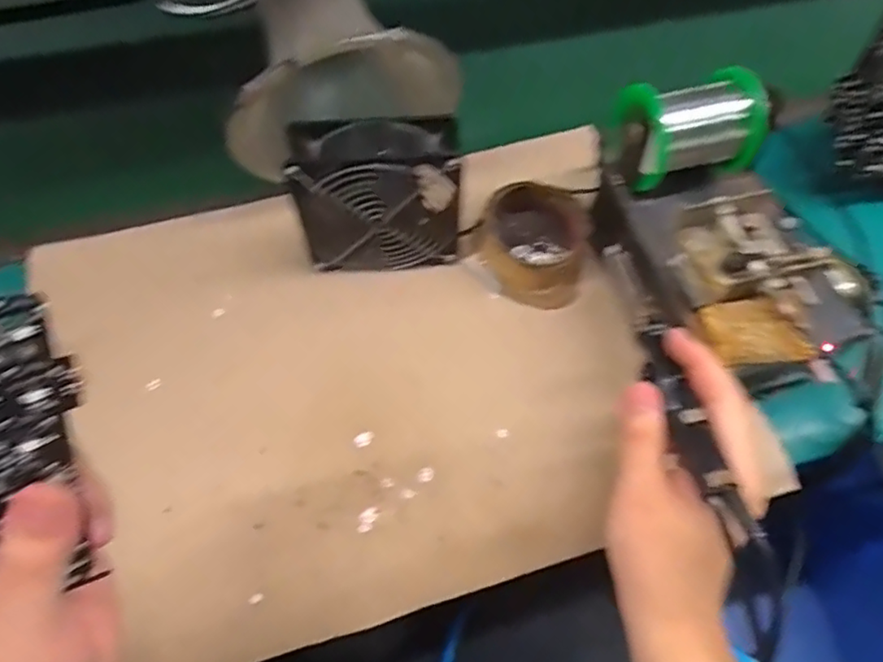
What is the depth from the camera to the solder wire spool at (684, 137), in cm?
40.6
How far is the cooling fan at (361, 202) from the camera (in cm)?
44.0
